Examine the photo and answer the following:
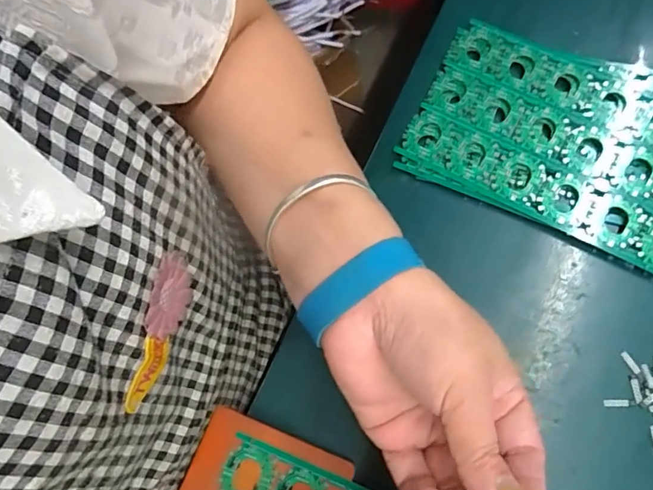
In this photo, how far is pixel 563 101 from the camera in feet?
1.104

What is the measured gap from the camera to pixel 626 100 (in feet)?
1.091

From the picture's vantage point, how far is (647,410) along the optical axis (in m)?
0.272

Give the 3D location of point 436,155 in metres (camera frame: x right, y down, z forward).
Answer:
(0.078, -0.061, 0.336)

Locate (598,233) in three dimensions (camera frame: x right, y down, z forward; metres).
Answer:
(0.179, -0.007, 0.305)

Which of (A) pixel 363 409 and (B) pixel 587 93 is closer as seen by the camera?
(A) pixel 363 409

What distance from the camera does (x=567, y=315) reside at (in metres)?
0.298

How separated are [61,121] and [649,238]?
32.8 cm

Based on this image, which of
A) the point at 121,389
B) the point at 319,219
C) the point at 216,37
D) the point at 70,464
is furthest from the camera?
the point at 216,37

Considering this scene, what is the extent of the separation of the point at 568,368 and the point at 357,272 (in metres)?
0.169

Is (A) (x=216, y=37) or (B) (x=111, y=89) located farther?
(A) (x=216, y=37)

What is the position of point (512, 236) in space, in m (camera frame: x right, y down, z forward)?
(0.128, -0.005, 0.321)

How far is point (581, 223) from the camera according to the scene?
0.308m

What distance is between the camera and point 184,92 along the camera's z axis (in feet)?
0.889

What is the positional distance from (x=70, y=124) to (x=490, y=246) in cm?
25.4

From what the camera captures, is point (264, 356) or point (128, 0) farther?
point (264, 356)

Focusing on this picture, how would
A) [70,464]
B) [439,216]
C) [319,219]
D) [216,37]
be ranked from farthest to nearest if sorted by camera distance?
[439,216] → [216,37] → [319,219] → [70,464]

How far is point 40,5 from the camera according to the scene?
170 millimetres

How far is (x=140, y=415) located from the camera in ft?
0.727

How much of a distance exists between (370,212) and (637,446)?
214 mm

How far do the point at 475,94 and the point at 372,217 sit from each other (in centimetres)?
16.5

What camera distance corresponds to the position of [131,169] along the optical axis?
0.198 m

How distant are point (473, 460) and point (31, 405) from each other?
162mm
